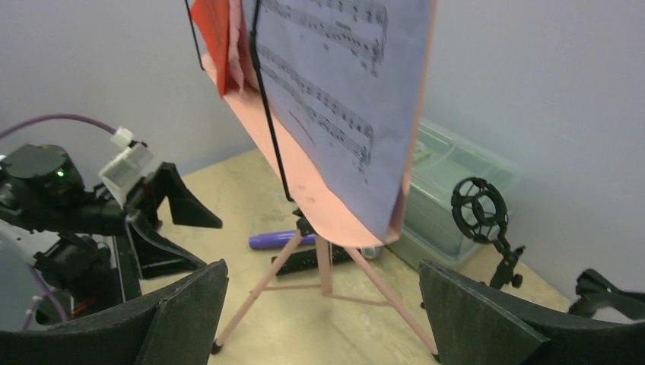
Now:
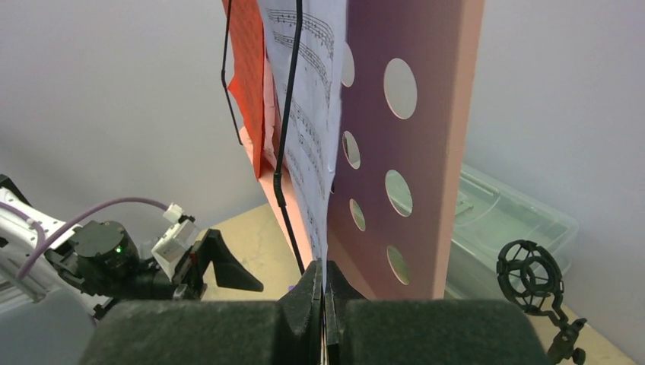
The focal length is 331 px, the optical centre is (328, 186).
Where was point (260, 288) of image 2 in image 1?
[219, 224]
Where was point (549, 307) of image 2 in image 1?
[495, 237]
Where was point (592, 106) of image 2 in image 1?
[540, 56]
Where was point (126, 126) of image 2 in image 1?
[68, 65]
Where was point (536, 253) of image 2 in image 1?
[486, 189]
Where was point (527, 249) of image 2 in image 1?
[478, 186]
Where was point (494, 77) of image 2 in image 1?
[454, 30]
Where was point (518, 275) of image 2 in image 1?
[470, 207]
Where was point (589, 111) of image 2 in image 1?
[536, 61]
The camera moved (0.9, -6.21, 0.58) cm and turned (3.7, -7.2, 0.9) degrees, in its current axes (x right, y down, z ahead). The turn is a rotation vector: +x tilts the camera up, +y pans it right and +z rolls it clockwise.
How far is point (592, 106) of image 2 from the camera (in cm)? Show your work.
In image 1: (540, 56)
Lens distortion: small
With the camera's turn undone = (540, 56) rotated by (-3.7, 7.2, -0.9) degrees = (596, 65)
Parallax in y = 65 - 106 = -41 px
Pixels from centre = 65 - 186 = -121 px
Depth = (focal length · move down - pixels from centre · move ahead) / parallax = (331 · (-6.21) - (-121) · 0.58) / (-41) = (-2055.51 - (-70.18)) / (-41) = -1985.33 / (-41) = 48.4 cm
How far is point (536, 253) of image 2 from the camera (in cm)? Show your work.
In image 1: (486, 189)
Lens distortion: small
With the camera's turn undone = (486, 189) rotated by (-3.7, 7.2, -0.9) degrees = (541, 208)
Parallax in y = 208 - 253 = -45 px
Pixels from centre = 208 - 186 = 22 px
Depth = (focal length · move down - pixels from centre · move ahead) / parallax = (331 · (-6.21) - 22 · 0.58) / (-45) = (-2055.51 - 12.76) / (-45) = -2068.27 / (-45) = 46.0 cm
